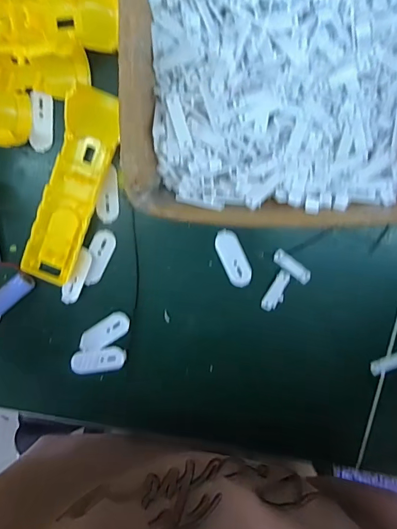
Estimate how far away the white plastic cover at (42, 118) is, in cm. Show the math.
Opposite edges: (42, 92), (41, 152)
True size ≈ 5.1 cm
Size in the image = sqrt((42 - 41)^2 + (152 - 92)^2) = 60 px
Focal length ≈ 400 px
Depth = focal length * true size / size in the image = 400 * 5.1 / 60 = 34.0 cm
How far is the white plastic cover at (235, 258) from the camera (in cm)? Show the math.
Opposite edges: (220, 230), (246, 286)
True size ≈ 5.5 cm
Size in the image = sqrt((246 - 220)^2 + (286 - 230)^2) = 62 px
Depth = focal length * true size / size in the image = 400 * 5.5 / 62 = 35.5 cm
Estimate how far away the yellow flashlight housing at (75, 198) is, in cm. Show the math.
Opposite edges: (100, 90), (47, 282)
True size ≈ 16.7 cm
Size in the image = sqrt((100 - 47)^2 + (282 - 90)^2) = 199 px
Depth = focal length * true size / size in the image = 400 * 16.7 / 199 = 33.6 cm
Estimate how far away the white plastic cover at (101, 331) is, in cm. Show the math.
Opposite edges: (79, 349), (128, 317)
True size ≈ 5.4 cm
Size in the image = sqrt((128 - 79)^2 + (349 - 317)^2) = 59 px
Depth = focal length * true size / size in the image = 400 * 5.4 / 59 = 36.6 cm
